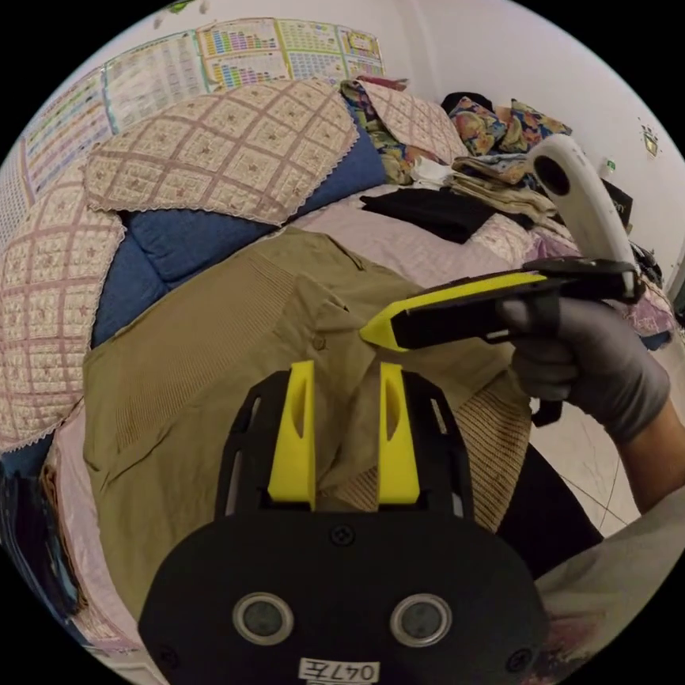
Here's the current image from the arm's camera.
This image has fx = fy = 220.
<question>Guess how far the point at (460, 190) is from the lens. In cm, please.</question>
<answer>94.3</answer>
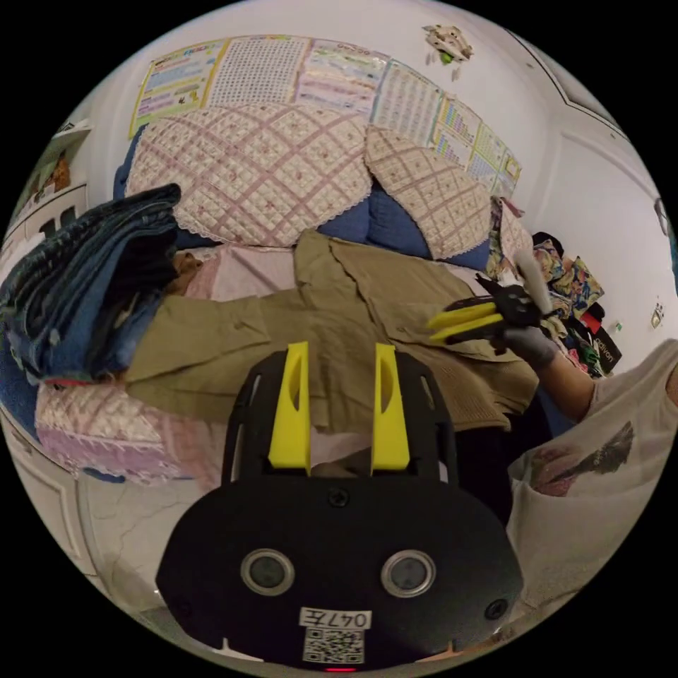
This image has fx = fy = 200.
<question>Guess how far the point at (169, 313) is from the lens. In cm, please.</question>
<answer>41.5</answer>
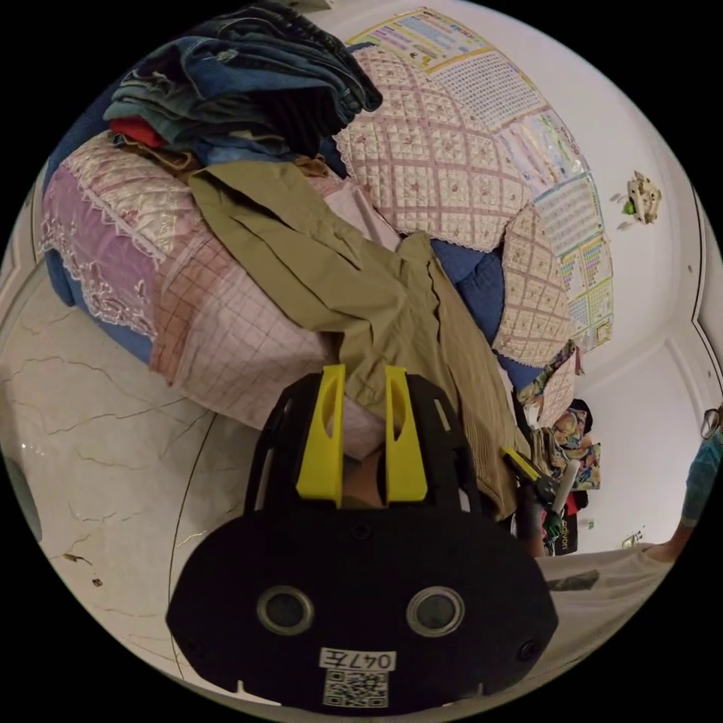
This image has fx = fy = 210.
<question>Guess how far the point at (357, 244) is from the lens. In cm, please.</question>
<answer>45.8</answer>
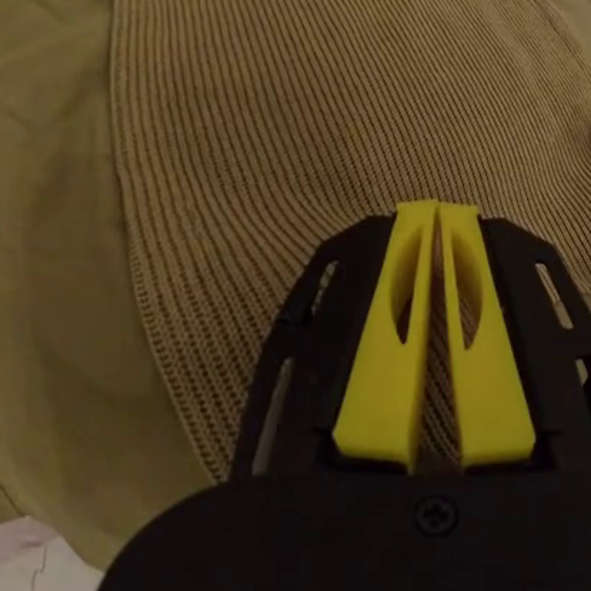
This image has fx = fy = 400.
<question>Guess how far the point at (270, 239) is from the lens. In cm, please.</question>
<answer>26.3</answer>
